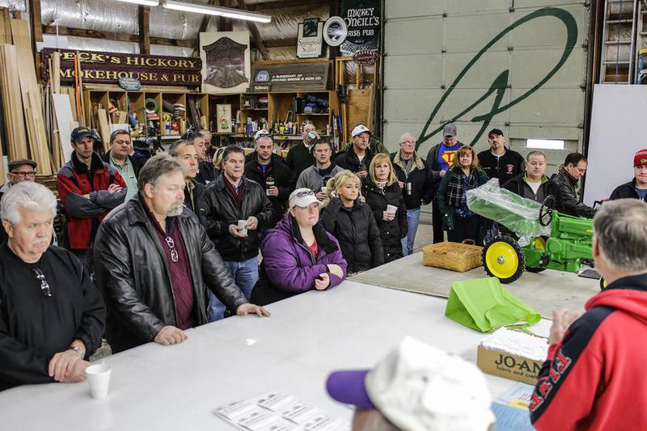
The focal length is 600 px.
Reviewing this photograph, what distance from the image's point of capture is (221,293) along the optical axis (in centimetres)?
323

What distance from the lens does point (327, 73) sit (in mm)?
10672

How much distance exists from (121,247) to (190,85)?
9075mm

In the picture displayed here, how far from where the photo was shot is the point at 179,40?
11648 mm

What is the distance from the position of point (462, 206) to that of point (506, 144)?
317 cm

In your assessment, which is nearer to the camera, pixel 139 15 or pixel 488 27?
pixel 488 27

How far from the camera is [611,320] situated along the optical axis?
1575mm

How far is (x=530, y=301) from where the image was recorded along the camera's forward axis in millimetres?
3512

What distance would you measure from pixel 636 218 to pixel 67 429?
6.03 ft

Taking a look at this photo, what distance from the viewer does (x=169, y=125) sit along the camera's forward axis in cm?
1088

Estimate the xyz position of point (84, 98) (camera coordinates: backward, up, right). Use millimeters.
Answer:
(-9641, 1877, -3826)

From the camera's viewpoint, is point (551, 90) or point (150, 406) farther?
point (551, 90)

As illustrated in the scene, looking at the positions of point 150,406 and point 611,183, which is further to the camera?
point 611,183

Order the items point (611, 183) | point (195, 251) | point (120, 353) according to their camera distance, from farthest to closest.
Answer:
point (611, 183) > point (195, 251) > point (120, 353)

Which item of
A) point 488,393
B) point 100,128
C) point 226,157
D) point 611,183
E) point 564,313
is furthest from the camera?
point 100,128

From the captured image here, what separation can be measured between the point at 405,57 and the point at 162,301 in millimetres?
7745

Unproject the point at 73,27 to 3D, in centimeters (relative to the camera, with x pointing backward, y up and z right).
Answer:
(-998, 311, -415)

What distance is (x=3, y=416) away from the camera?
2051mm

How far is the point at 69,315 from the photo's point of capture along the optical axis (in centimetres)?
249

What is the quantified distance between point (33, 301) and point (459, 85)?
8028 millimetres

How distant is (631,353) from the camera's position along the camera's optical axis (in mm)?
1565

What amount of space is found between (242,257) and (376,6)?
6500 millimetres

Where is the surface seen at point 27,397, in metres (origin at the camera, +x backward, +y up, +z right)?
(-2.20, -0.66, -1.08)
